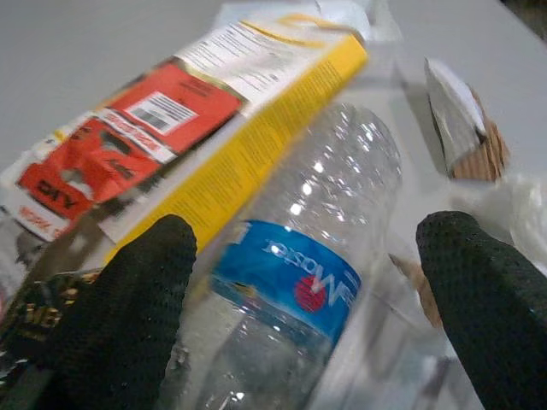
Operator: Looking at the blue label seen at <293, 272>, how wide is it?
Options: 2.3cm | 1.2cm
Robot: 2.3cm
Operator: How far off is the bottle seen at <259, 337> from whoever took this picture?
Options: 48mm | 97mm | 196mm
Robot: 97mm
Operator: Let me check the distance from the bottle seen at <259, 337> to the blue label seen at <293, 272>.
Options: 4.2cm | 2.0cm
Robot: 2.0cm
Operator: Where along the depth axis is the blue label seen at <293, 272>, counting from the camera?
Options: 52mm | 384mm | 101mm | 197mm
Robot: 101mm
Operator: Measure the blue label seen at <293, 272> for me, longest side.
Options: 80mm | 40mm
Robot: 40mm
